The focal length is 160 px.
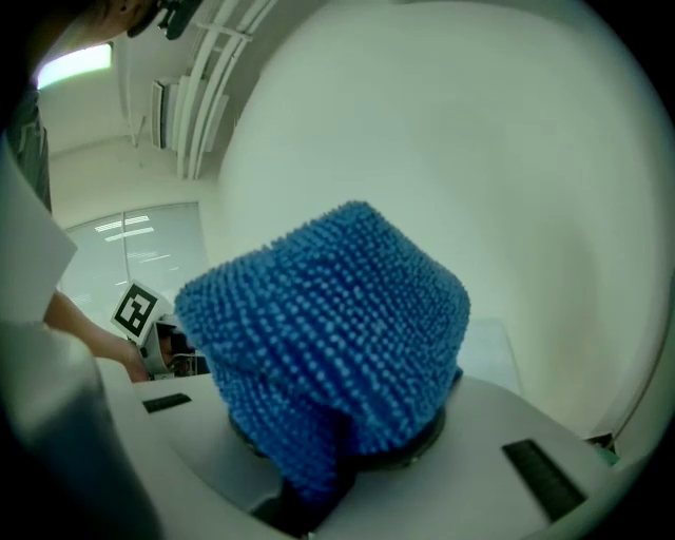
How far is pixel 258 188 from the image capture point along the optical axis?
3.159 feet

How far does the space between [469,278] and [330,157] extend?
614 millimetres

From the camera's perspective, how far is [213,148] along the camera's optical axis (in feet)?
5.276

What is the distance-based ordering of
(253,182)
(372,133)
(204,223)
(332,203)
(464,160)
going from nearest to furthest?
(464,160) → (372,133) → (332,203) → (253,182) → (204,223)

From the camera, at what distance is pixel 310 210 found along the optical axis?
66.9 cm

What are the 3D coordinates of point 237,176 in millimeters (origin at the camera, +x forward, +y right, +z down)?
(1224, -941, -858)

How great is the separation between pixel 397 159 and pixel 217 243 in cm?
231.1

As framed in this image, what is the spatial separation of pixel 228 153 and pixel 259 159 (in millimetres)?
1039

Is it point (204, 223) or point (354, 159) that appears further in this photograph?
point (204, 223)

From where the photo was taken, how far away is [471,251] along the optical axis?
32.7 cm

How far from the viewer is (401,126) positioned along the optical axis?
0.352 metres

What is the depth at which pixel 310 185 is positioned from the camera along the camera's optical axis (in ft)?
2.095

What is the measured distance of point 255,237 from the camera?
1128mm

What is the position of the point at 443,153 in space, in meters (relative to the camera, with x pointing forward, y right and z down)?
(0.310, 0.267, -0.293)

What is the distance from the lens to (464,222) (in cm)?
32.4

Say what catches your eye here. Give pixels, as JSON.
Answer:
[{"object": "bunched cloth", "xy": [339, 315]}]

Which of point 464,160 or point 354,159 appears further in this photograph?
point 354,159

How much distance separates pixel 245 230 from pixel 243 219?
99 mm
